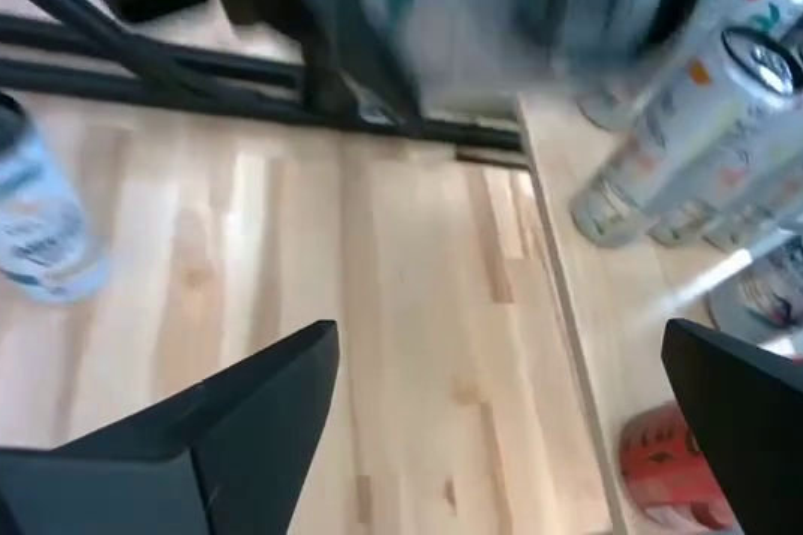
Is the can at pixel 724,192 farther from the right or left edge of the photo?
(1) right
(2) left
2

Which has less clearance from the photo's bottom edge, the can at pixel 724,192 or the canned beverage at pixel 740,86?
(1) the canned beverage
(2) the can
2

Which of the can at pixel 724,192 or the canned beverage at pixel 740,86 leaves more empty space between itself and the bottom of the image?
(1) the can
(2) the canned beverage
2

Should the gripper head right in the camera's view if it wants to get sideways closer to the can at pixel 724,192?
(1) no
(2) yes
2

